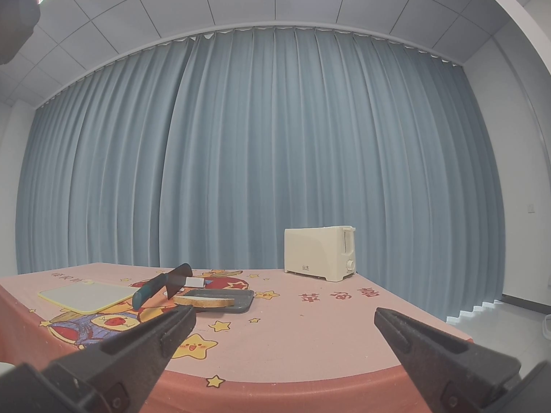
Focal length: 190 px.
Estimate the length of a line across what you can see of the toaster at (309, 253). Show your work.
Physical span ≈ 23.5 cm
Endpoints: (284, 253), (354, 253)
Span in pixels = 354 - 284 = 70 px
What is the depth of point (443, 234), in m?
1.233
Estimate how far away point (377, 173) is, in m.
1.276
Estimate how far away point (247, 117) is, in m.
1.262
